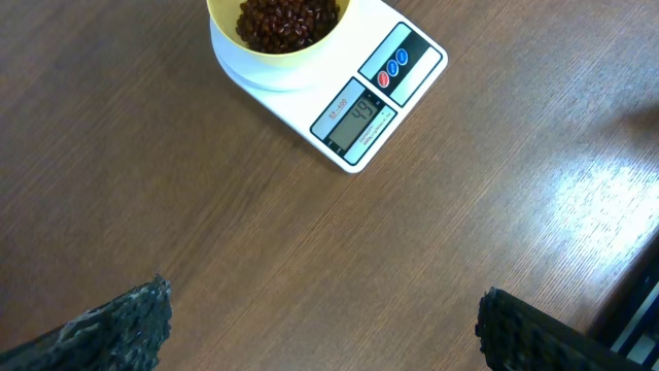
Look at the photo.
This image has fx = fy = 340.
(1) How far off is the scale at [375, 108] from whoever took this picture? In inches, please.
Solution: The depth is 12.5 in.
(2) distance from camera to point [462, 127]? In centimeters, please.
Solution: That's 33.0 cm.
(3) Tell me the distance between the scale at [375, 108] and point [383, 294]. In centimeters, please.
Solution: Approximately 17.5 cm.
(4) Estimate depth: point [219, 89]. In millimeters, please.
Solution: 347 mm.
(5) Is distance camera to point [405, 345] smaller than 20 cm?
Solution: No.
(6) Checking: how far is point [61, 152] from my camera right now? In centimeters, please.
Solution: Somewhere near 34.7 cm.
